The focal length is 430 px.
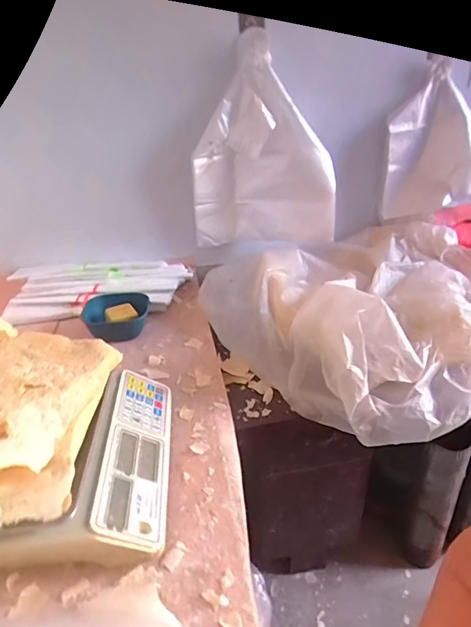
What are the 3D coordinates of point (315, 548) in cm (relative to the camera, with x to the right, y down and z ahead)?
(23.2, 68.3, 125.8)

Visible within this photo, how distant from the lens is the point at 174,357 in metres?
0.96

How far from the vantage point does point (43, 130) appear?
1.19 meters

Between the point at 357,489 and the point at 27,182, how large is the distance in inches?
50.13

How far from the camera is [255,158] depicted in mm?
1157

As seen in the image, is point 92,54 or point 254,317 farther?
point 92,54

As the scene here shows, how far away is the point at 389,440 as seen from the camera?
31.52 inches

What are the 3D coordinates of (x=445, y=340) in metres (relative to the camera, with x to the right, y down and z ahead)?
(0.404, 0.051, 0.835)

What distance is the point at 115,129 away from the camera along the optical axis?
1157 millimetres

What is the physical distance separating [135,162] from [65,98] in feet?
0.78

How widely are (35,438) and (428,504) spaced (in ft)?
3.57

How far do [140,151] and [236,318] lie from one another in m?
0.55

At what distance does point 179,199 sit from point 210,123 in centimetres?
21.5

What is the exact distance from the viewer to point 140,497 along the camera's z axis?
566mm

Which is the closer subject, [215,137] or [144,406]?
[144,406]

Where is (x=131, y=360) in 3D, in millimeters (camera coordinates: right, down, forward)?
(-228, 103, 945)

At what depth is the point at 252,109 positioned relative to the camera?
1.13 metres

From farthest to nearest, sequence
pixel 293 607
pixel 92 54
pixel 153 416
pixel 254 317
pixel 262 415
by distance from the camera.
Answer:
pixel 293 607 > pixel 92 54 > pixel 254 317 > pixel 262 415 > pixel 153 416

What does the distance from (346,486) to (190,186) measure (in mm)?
899

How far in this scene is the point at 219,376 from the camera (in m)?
0.88

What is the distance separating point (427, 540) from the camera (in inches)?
49.98

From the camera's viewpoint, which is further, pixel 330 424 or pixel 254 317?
pixel 254 317

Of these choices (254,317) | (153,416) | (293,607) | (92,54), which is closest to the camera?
(153,416)
